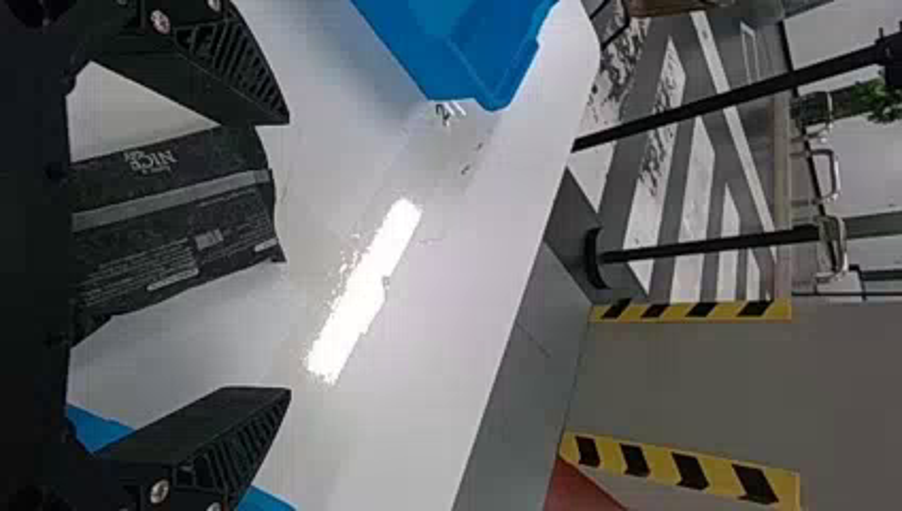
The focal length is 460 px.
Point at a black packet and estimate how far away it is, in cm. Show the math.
Position in the image: (173, 196)
Endpoints: (146, 147), (182, 290)
Apparent size = sqrt((182 - 146)^2 + (290 - 147)^2) = 147 px
Actual size ≈ 7.2 cm
Depth = focal length * actual size / apparent size = 460 * 7.2 / 147 = 22.5 cm
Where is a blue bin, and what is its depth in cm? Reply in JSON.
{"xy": [464, 28], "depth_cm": 46.4}
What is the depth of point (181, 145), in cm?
23.4
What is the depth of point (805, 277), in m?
7.04
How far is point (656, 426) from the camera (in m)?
1.68
